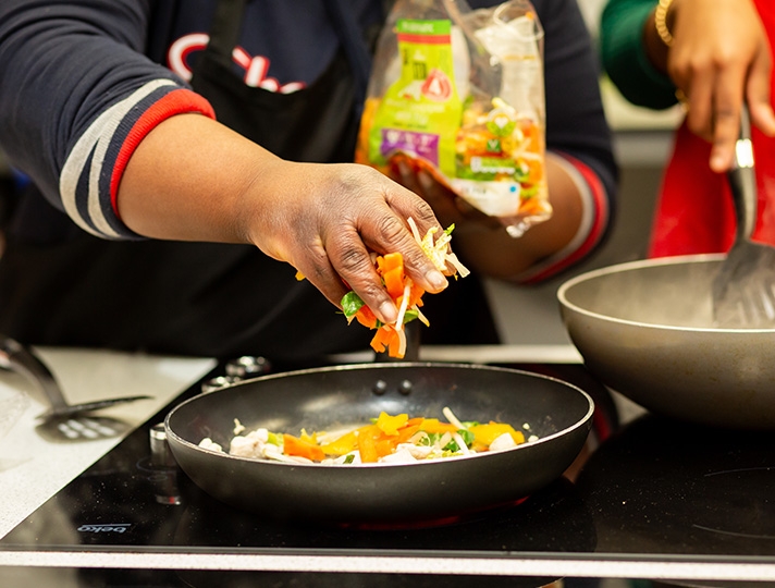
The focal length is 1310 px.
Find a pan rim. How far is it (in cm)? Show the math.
Location: (383, 365)
Opposite edges: (164, 424), (592, 404)
Apparent size = √((592 - 164)² + (424 - 404)²) = 428 px
Physical size ≈ 29.9 cm
Depth = focal length × physical size / apparent size = 1310 × 29.9 / 428 = 91.5 cm
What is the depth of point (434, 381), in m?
0.918
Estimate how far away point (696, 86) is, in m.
1.056
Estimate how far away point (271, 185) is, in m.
0.761
